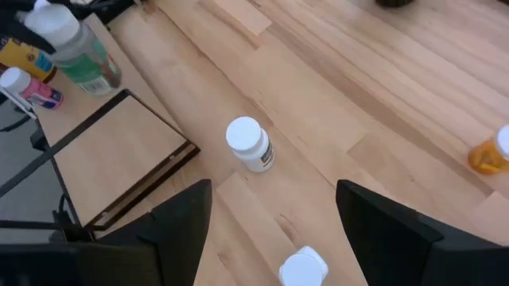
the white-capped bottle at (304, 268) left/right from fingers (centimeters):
right by 4.0
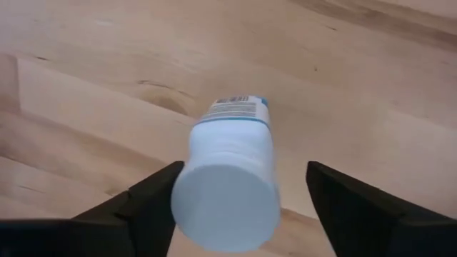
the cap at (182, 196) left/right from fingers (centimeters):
left by 2.6
